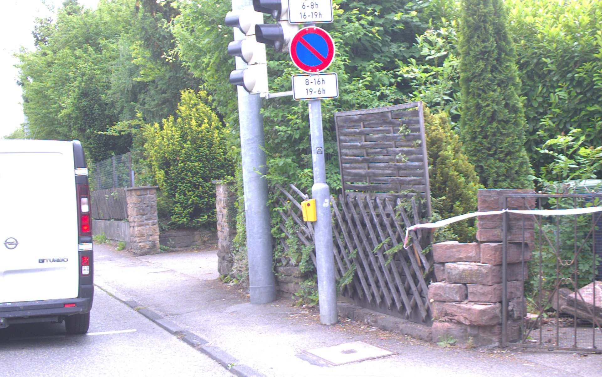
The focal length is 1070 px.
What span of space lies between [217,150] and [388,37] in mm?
9033

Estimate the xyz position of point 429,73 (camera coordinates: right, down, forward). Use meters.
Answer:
(1.47, -1.25, 12.17)

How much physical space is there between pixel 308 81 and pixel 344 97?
0.36 m

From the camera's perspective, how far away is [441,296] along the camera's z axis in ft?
27.1

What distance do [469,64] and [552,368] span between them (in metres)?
3.70

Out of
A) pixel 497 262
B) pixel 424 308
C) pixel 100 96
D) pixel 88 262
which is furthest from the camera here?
pixel 100 96

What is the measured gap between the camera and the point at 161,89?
2418 cm

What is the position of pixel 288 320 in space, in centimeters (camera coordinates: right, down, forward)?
(-10, 131, 1042)

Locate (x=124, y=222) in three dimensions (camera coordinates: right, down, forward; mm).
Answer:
(-3699, 798, 22835)

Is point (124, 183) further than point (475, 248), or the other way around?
point (124, 183)

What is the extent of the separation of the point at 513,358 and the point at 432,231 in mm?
1204

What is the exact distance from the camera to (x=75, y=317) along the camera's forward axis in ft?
30.9

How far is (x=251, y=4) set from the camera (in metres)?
11.3

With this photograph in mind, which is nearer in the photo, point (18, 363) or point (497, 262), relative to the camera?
point (497, 262)

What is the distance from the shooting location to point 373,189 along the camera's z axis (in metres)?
11.2

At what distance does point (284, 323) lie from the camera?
10.3m

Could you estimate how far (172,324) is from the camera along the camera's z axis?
10.9 meters

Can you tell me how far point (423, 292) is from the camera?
870 centimetres

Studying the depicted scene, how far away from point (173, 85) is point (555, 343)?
663 inches

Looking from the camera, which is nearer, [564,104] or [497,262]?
[497,262]

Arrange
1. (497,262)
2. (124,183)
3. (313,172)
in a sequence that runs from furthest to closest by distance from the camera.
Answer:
(124,183), (313,172), (497,262)

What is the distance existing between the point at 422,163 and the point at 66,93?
2151 centimetres

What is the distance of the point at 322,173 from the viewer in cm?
1110
